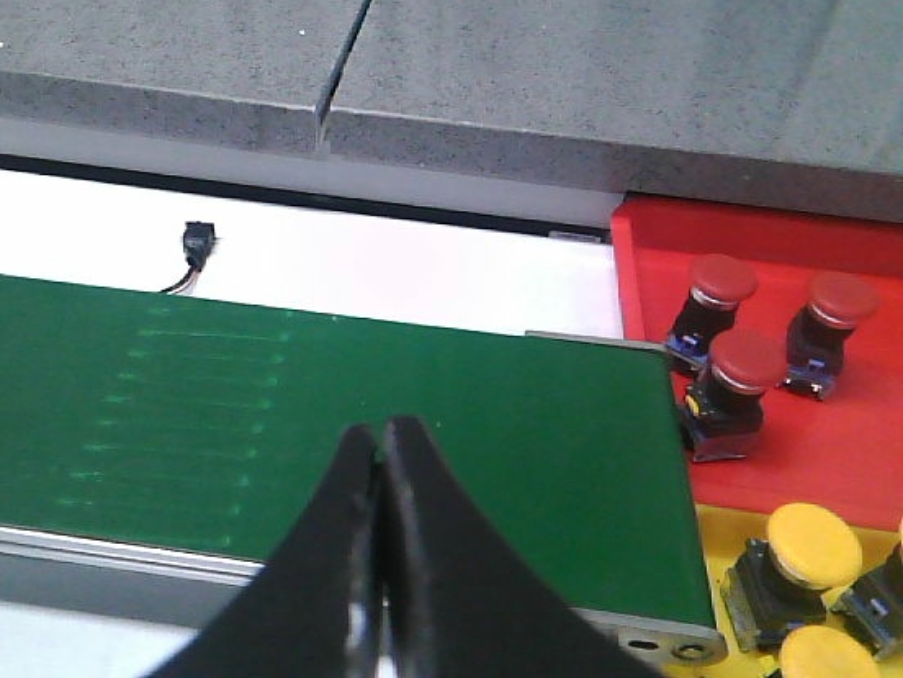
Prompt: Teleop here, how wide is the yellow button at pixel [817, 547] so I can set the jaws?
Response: 3.6 centimetres

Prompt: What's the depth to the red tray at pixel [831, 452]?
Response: 46.2 centimetres

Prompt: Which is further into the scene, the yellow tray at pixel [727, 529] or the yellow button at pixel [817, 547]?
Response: the yellow tray

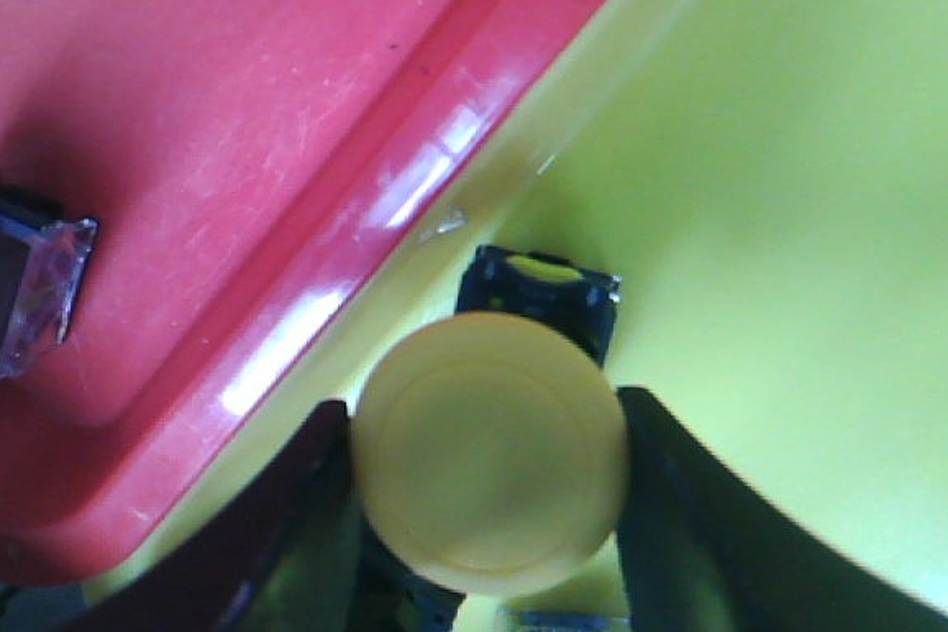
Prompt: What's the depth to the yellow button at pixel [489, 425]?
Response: 10.3 centimetres

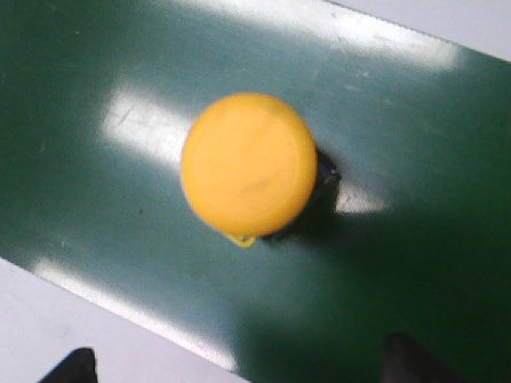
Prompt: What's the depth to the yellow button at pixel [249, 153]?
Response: 14.1 centimetres

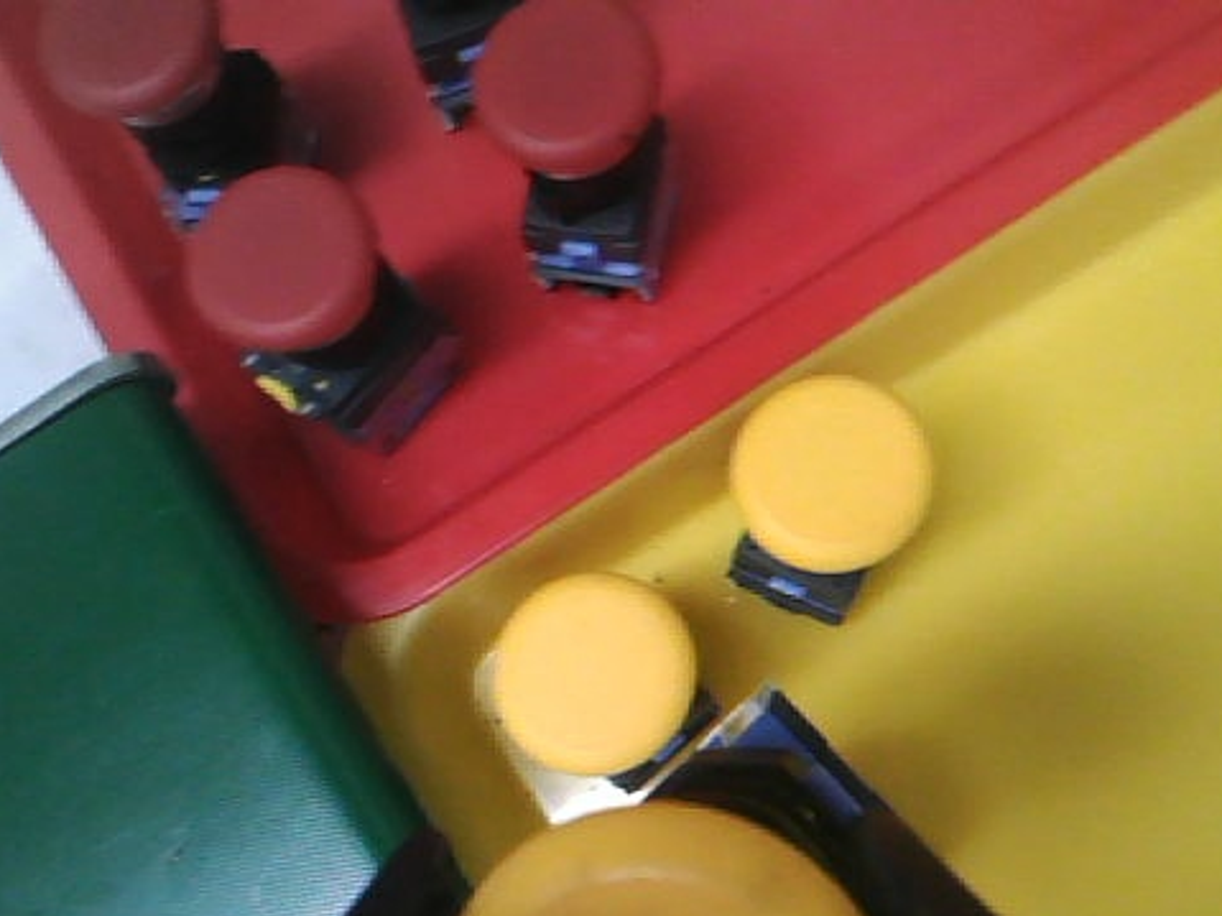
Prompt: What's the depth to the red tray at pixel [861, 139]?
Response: 32.5 centimetres

